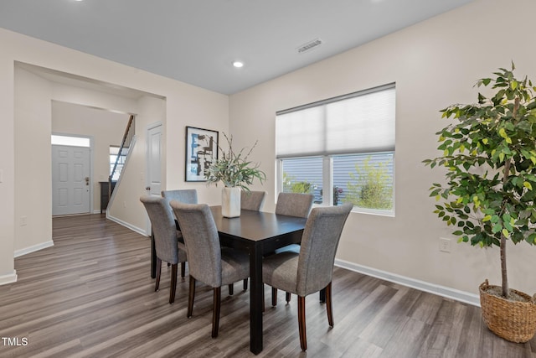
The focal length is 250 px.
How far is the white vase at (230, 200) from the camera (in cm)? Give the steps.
Opposite edges: (231, 186), (230, 218)
Physical span: about 30.7 cm
Span in pixels = sqrt((231 - 230)^2 + (218 - 186)^2) = 32 px
Depth = focal length * physical span / span in pixels = 250 * 30.7 / 32 = 239.8 cm
